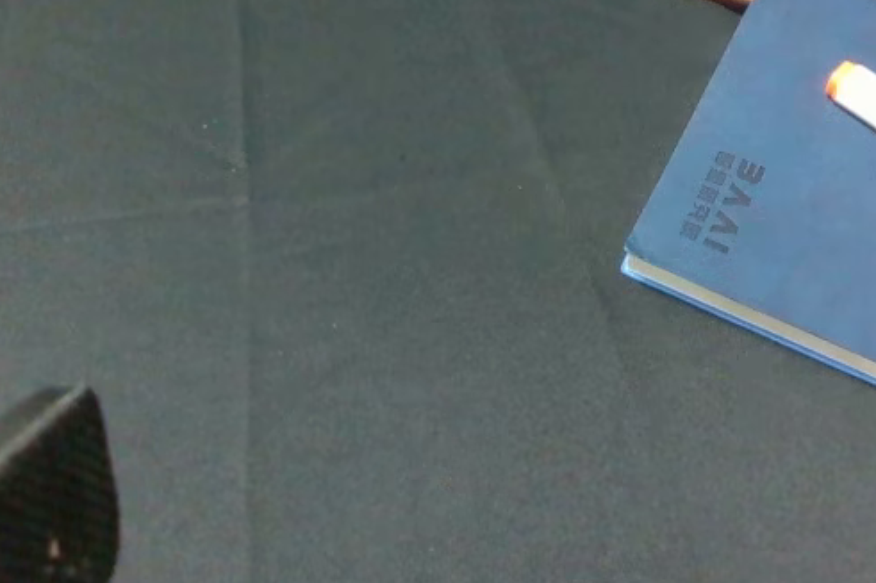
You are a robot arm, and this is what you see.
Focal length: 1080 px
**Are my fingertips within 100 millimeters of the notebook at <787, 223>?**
no

